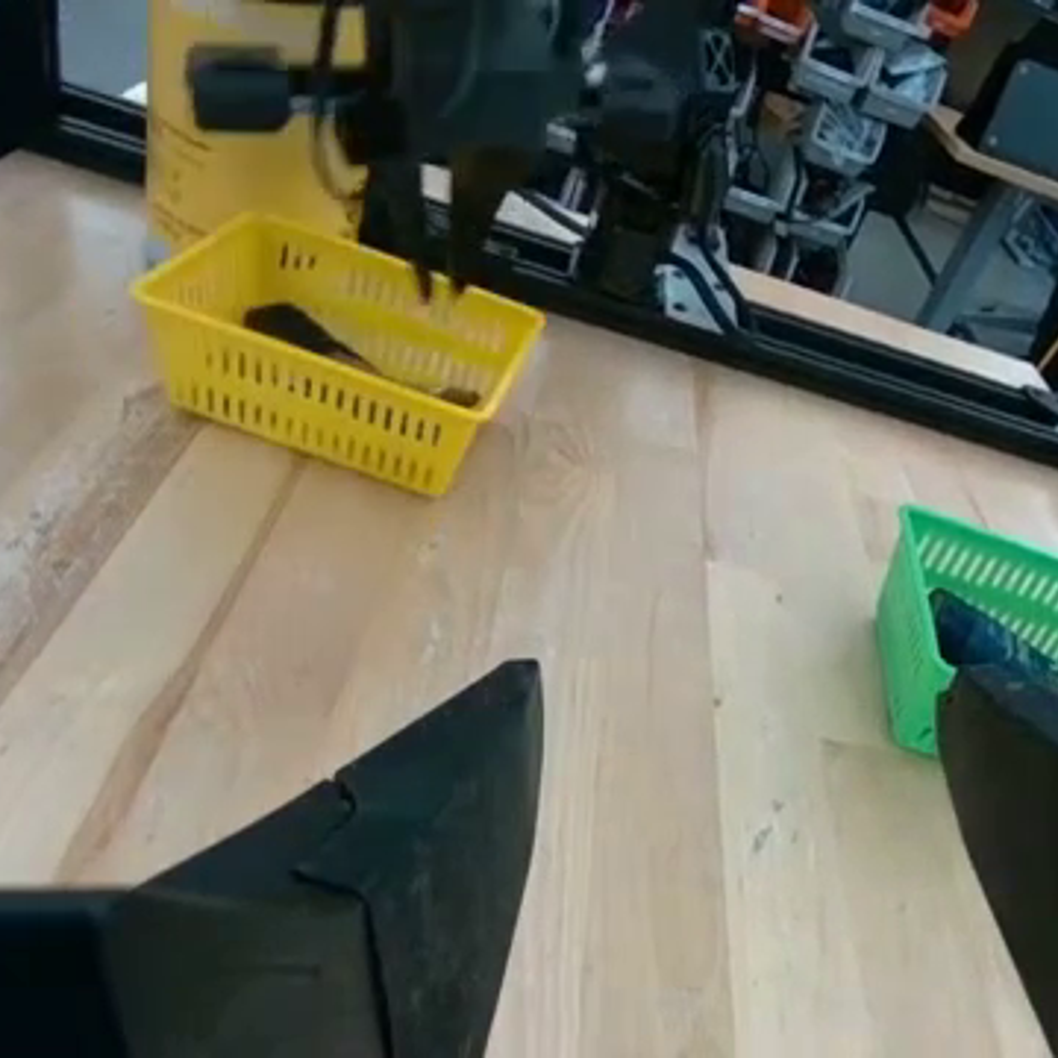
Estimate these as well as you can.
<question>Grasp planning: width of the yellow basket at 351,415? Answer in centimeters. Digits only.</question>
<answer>16.5</answer>
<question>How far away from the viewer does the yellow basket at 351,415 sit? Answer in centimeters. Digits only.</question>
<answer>39.9</answer>
